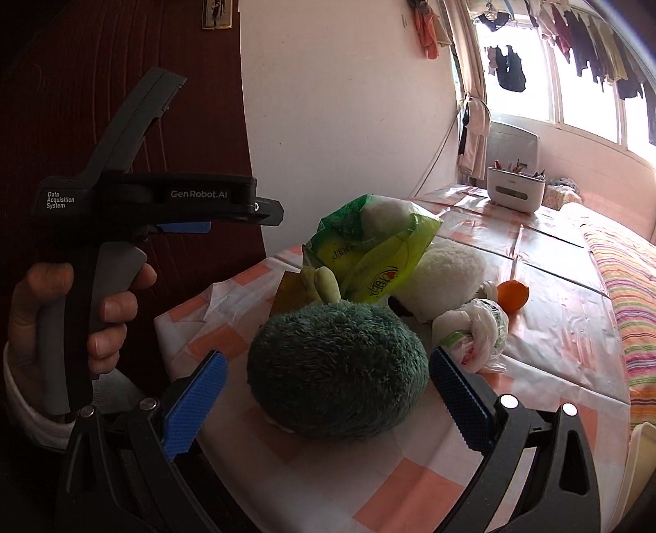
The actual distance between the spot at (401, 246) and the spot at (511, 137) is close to two hundred fourteen centimetres.
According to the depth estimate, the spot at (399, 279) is twenty-one centimetres from the camera.
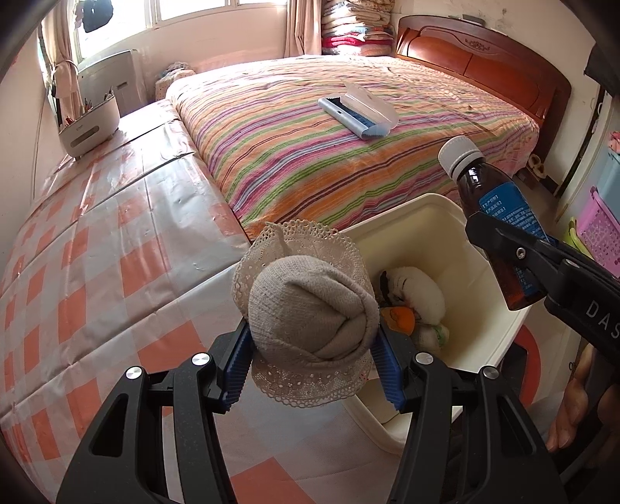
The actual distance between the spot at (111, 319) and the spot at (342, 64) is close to one hundred twenty-six centimetres.
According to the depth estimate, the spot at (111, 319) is fifteen centimetres from the camera.
